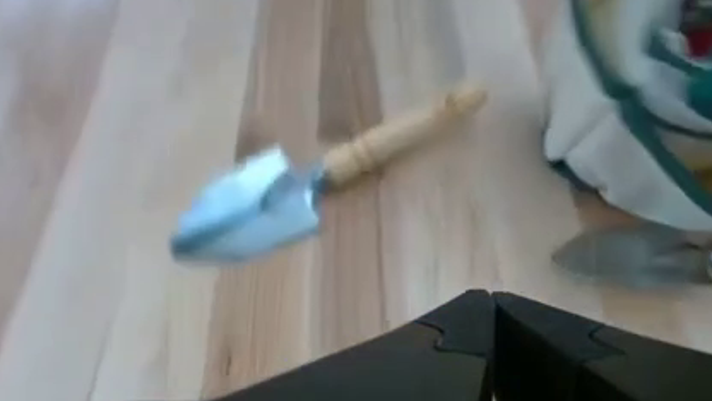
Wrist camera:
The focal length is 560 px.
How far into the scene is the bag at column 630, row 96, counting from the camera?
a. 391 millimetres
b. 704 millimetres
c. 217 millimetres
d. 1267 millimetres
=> c.
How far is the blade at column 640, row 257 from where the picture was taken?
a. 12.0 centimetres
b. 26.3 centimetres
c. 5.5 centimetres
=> b.
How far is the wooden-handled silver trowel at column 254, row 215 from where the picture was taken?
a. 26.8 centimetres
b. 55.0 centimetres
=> a.
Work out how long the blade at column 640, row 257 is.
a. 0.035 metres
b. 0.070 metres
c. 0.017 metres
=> b.
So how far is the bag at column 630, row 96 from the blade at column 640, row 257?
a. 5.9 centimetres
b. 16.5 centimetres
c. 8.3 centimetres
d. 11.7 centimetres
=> c.
